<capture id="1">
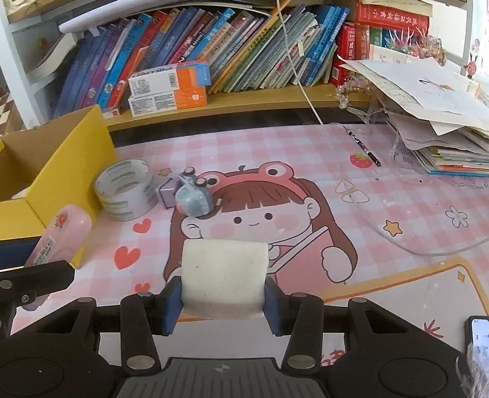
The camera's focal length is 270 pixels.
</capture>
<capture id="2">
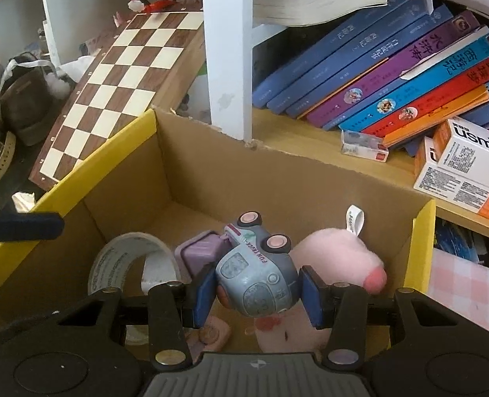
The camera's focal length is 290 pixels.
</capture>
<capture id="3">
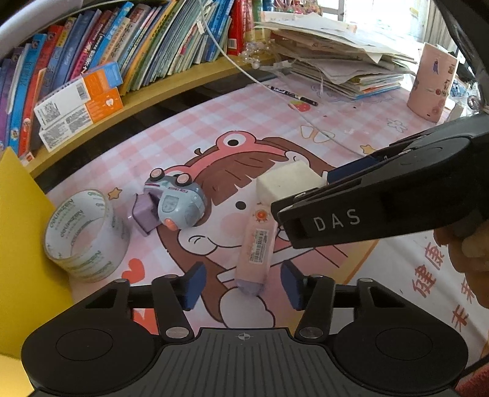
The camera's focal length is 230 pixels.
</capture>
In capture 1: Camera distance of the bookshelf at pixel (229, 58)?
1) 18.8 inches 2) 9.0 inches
1) 18.8 inches
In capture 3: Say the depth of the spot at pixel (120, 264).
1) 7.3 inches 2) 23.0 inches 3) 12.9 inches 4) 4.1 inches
1) 7.3 inches
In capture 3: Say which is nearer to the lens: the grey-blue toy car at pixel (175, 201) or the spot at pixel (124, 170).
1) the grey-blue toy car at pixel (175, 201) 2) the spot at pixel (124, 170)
1) the grey-blue toy car at pixel (175, 201)
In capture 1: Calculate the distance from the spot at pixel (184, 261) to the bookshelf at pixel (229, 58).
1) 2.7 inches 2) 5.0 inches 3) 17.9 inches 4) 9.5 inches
3) 17.9 inches
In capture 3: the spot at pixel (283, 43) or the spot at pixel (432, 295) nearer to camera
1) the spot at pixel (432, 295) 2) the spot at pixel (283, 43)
1) the spot at pixel (432, 295)
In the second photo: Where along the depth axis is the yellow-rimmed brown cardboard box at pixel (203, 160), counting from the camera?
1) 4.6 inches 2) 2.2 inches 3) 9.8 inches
3) 9.8 inches
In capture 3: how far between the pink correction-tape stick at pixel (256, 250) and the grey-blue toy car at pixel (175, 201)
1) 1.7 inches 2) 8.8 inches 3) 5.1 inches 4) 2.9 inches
4) 2.9 inches
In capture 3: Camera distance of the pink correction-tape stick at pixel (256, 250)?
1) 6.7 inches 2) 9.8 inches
1) 6.7 inches
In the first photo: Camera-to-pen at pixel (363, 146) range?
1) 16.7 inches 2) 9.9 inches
1) 16.7 inches
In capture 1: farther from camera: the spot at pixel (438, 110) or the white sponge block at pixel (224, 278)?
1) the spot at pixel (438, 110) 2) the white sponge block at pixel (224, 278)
1) the spot at pixel (438, 110)
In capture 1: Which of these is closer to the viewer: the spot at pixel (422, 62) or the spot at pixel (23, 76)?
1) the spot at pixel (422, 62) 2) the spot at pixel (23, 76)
2) the spot at pixel (23, 76)
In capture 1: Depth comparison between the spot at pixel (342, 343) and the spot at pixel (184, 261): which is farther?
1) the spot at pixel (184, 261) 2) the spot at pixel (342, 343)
2) the spot at pixel (342, 343)
